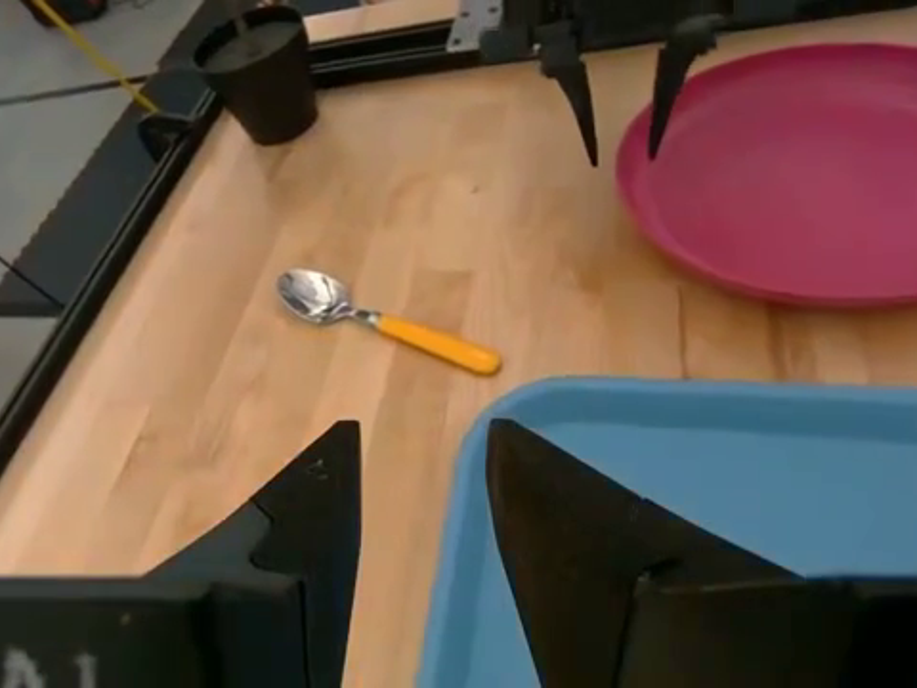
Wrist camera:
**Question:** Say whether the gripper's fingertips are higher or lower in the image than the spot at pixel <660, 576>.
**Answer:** Higher.

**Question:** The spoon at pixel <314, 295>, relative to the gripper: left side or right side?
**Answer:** Left.

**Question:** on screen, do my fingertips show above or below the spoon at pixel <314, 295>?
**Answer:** Below.

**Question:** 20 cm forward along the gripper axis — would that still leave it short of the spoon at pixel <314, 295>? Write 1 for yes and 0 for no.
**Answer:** 1

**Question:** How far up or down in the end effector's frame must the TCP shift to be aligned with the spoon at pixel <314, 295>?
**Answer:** 6.8 cm down.

